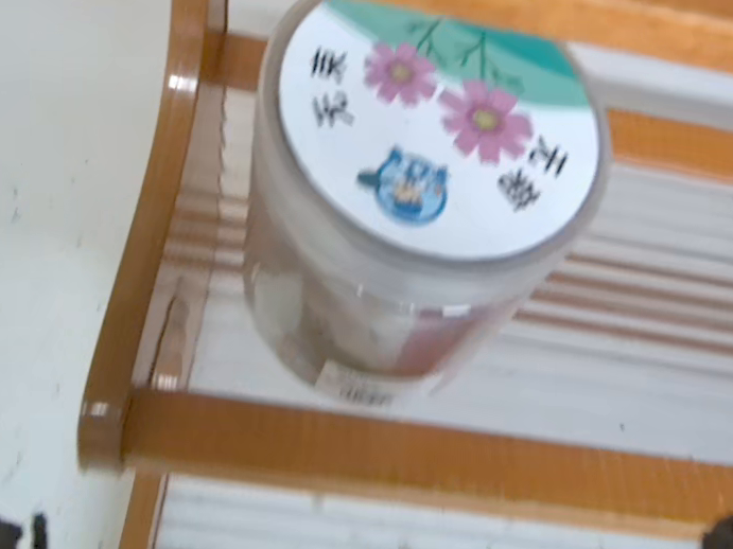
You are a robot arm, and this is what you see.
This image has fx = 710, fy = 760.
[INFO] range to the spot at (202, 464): 20 centimeters
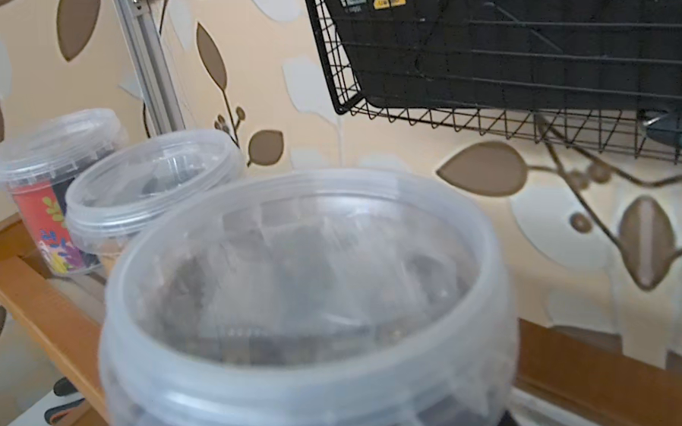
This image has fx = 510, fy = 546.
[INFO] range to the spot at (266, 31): 54 centimeters
